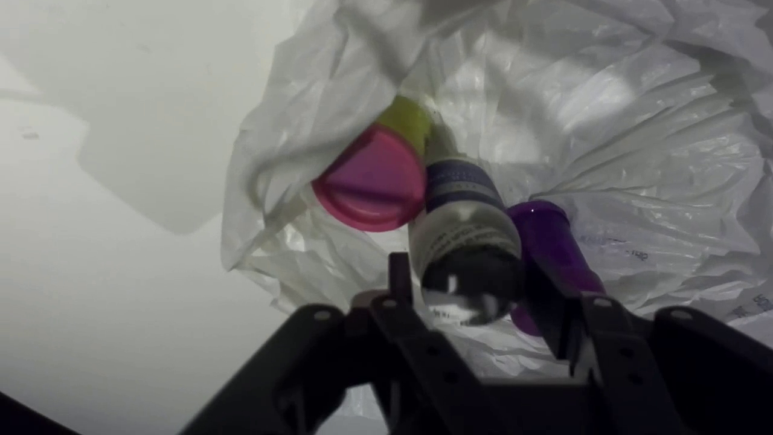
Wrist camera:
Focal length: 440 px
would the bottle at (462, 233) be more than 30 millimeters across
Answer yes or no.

yes

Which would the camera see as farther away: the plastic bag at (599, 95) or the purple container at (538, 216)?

the purple container

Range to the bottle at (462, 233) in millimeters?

174 millimeters

